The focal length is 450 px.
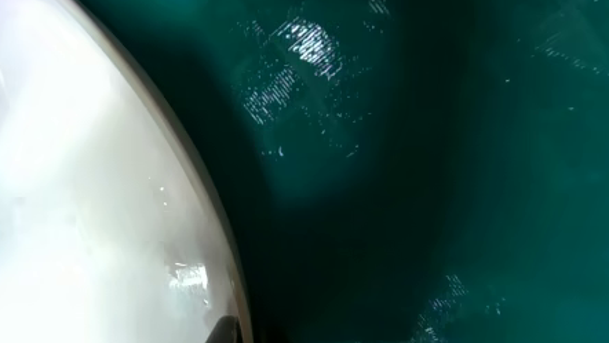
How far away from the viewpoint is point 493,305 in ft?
0.297

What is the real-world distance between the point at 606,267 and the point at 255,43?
74mm

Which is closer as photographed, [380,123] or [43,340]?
[380,123]

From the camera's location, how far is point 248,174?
0.089 meters

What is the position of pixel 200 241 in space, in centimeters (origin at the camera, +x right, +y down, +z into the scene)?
(-2.3, 1.5, 9.5)

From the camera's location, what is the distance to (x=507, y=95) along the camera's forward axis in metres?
0.079

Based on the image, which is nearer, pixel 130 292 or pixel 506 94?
pixel 506 94

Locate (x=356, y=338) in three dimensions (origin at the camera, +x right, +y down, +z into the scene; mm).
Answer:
(11, 36, 97)

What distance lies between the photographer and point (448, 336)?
0.308ft

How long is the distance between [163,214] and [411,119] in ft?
0.178

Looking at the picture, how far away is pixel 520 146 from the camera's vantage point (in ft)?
0.265

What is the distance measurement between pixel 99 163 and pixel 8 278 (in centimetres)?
4.7

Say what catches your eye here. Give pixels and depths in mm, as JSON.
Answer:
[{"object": "tray floor", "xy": [500, 139], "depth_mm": 81}]

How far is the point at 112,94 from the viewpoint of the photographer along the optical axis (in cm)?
8.8

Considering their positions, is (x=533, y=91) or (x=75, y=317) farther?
(x=75, y=317)

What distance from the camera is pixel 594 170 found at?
80 mm

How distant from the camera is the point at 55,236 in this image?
0.101 meters

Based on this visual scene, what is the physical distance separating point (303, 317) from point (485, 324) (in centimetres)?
3.6
